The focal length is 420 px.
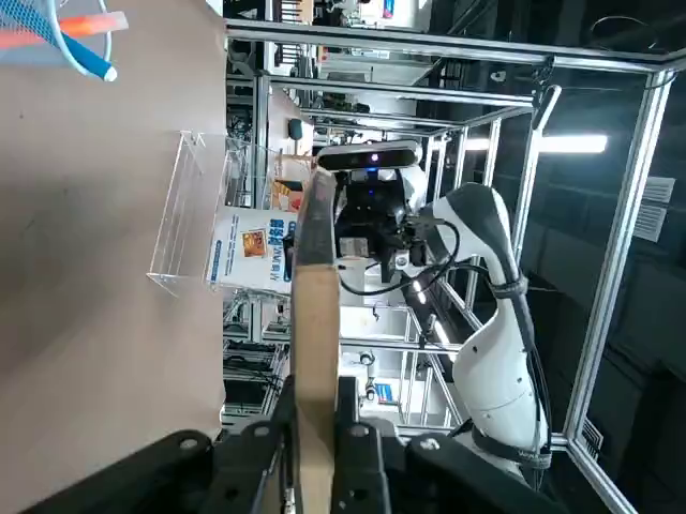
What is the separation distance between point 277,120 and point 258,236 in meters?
1.307

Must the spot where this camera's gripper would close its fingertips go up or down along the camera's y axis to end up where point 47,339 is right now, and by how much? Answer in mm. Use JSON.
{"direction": "down", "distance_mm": 42}

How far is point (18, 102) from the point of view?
0.427 metres

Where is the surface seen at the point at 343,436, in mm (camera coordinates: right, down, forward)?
(0, 45, 108)

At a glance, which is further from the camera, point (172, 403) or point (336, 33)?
point (336, 33)

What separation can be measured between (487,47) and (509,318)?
30.24 inches

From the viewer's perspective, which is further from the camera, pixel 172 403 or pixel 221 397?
pixel 221 397

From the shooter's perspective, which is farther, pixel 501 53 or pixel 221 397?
pixel 221 397

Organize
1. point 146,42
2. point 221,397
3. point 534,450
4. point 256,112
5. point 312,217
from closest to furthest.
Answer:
point 312,217 → point 534,450 → point 146,42 → point 221,397 → point 256,112

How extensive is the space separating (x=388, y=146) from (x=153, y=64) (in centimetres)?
49.1

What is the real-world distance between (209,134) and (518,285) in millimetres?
807

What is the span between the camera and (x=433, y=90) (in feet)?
5.560

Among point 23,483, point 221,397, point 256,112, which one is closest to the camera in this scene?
point 23,483

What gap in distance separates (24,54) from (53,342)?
32.2 centimetres

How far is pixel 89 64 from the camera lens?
0.375 metres

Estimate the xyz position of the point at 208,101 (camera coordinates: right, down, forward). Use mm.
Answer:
(-328, -390, 995)

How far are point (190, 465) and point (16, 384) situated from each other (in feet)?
1.595

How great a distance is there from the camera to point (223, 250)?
2.738 ft

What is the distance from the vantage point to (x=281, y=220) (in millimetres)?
873

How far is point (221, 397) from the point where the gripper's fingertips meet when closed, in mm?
1297

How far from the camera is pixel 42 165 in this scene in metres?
0.465

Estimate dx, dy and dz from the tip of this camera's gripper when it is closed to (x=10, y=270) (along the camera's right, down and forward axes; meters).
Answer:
(-0.342, -0.043, 0.275)

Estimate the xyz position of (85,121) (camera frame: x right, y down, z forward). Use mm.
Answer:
(-337, -184, 535)

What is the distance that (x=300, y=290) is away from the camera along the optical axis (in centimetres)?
11.5

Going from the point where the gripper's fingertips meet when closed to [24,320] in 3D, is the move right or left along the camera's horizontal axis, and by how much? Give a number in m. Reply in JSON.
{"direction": "left", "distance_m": 0.346}

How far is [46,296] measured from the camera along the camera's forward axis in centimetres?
48.9

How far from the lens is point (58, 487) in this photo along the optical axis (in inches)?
21.23
